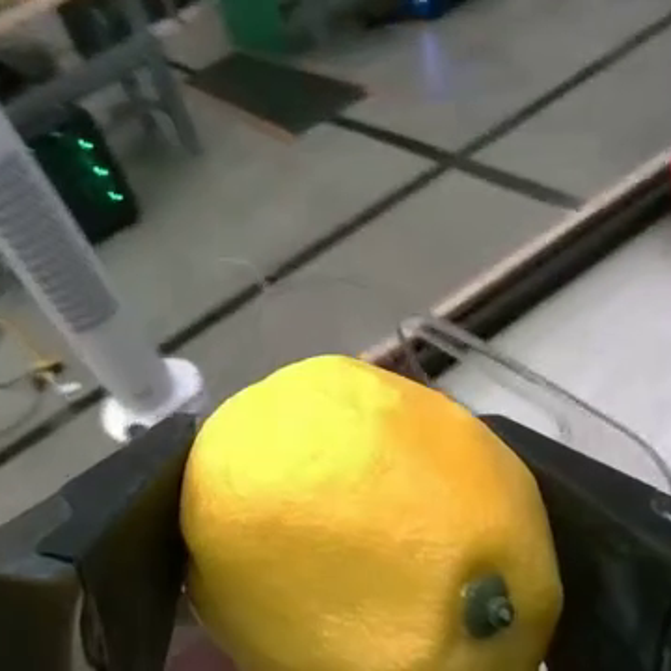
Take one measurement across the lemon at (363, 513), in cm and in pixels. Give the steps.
Real size ~ 4.8 cm
Endpoints: (181, 513), (545, 513)
Size in the image = 545 - 181 = 364 px
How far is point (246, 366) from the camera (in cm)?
173.6
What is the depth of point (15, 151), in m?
1.257
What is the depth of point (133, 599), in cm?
7.0
